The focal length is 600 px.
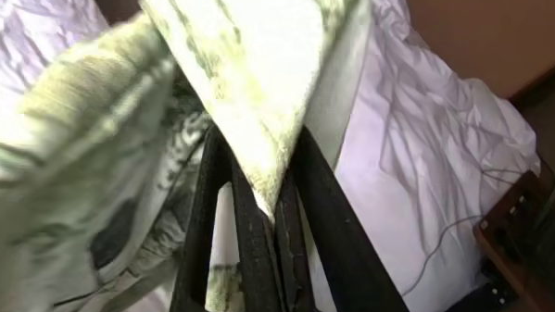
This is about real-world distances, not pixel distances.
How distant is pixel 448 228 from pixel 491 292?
0.684 feet

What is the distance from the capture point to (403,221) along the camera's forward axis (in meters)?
1.430

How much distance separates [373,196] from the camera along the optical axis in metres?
1.426

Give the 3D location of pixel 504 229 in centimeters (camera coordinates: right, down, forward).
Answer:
(46.9, 15.4, 130.8)

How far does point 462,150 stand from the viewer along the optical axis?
175.4 cm

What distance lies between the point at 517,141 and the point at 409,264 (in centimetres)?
89.4

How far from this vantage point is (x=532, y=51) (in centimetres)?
269.7

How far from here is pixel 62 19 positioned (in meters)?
1.023

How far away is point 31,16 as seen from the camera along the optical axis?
3.195ft

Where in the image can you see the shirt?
[249,13]

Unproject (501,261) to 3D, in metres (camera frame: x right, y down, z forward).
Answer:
(0.432, 0.207, 1.218)

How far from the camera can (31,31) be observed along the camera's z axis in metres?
0.950

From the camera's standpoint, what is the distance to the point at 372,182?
1426 millimetres
